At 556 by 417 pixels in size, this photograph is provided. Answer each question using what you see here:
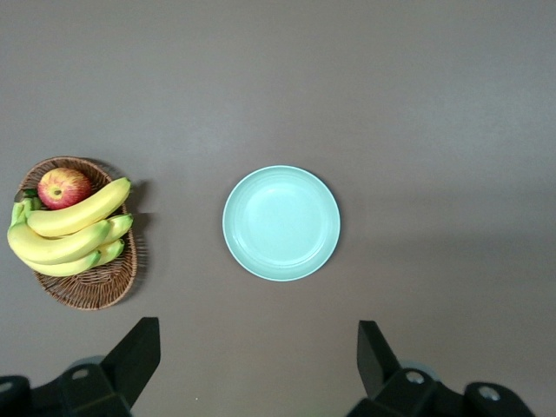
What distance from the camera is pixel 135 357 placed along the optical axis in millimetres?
125

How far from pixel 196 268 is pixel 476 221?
0.499m

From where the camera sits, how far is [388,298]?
60.0cm

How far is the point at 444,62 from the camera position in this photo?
537 mm

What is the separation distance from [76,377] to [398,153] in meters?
0.550

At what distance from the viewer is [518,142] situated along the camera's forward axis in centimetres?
54.6

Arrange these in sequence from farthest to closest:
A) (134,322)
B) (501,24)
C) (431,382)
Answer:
(134,322)
(501,24)
(431,382)

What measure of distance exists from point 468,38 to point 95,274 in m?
0.764

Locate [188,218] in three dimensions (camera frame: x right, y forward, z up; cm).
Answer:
(-16.6, 60.8, -1.1)

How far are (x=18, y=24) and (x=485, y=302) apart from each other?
0.944 m

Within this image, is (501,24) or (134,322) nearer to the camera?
(501,24)

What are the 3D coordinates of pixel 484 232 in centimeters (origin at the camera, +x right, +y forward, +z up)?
(34.8, 57.1, -3.4)

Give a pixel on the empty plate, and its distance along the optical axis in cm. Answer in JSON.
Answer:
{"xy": [282, 222], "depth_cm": 59.2}

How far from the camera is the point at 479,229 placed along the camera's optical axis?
0.571m

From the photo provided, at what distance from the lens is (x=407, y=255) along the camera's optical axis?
587 millimetres

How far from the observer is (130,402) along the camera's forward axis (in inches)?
5.08

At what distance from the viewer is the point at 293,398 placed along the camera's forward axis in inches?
25.37

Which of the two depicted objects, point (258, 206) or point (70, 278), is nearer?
point (258, 206)
